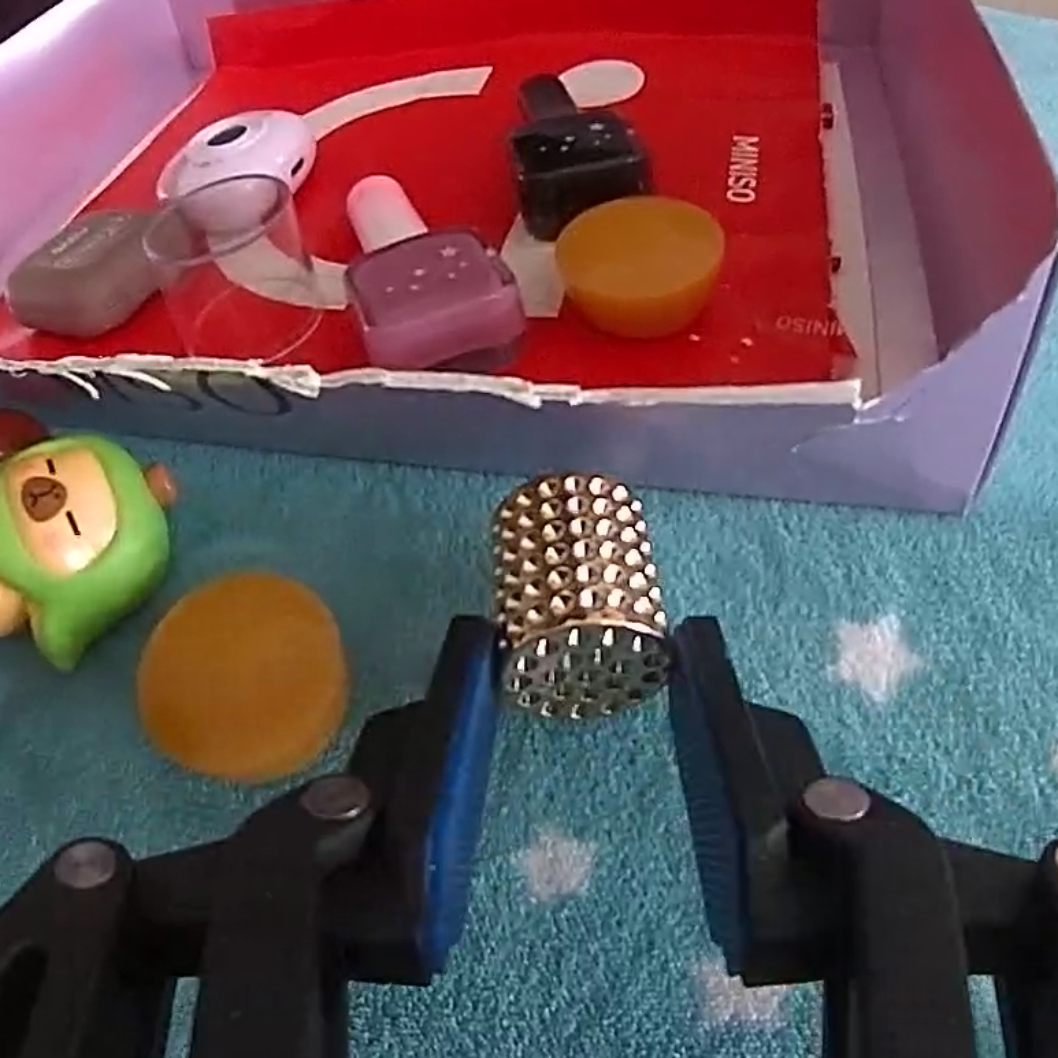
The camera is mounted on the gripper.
Q: Suppose something hits the studded gold cylinder at pixel <574, 552> on the side opposite the orange puck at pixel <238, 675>. Does the studded gold cylinder at pixel <574, 552> move right or left in the image?
A: left
Q: Starting from the middle of the photo, should the arm slide right or left to touch the lilac box at pixel <946, 205>?
A: right
Q: Which side of the orange puck would I tap, left or right as seen in the image, to move it farther from the studded gold cylinder at pixel <574, 552>?
A: right
